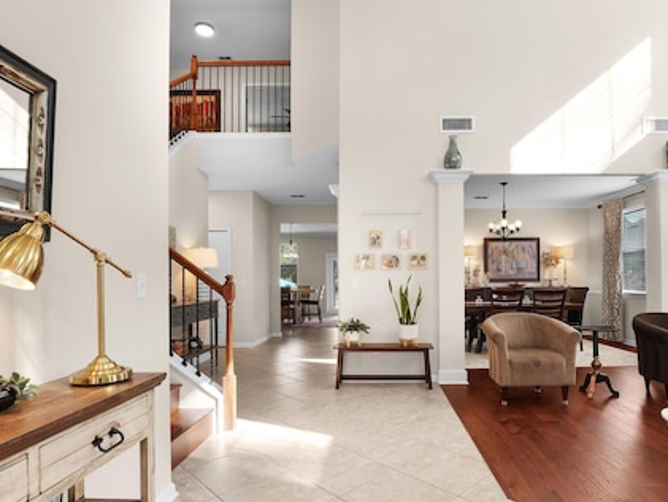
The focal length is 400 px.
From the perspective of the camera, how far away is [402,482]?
227 centimetres

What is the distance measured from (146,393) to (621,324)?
8.08 meters

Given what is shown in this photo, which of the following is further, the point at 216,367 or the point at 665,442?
the point at 216,367

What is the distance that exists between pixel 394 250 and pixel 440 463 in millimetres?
2617

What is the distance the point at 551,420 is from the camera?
10.3ft

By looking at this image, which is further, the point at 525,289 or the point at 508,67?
the point at 525,289

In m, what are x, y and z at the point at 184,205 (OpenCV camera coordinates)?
(-2.02, -0.59, 5.97)

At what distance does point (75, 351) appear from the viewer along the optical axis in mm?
1666

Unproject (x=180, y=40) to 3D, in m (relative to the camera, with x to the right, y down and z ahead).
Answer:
(-2.65, -3.69, 7.87)

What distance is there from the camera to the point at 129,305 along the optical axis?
79.2 inches

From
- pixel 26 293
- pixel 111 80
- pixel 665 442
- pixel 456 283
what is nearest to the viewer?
pixel 26 293

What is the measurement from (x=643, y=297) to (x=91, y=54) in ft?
26.7

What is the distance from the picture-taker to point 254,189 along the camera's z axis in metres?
7.68

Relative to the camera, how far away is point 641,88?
458 cm

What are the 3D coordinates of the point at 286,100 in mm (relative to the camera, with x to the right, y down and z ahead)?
(-834, -2818, 8111)

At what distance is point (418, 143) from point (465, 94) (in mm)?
817

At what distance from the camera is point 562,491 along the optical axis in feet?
6.69

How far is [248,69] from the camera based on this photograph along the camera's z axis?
7.71 m

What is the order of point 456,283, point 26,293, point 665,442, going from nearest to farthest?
point 26,293, point 665,442, point 456,283

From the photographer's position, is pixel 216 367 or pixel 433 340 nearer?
pixel 433 340

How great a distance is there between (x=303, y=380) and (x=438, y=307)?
1.82m

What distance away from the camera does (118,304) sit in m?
1.94

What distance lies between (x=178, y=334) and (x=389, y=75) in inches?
170
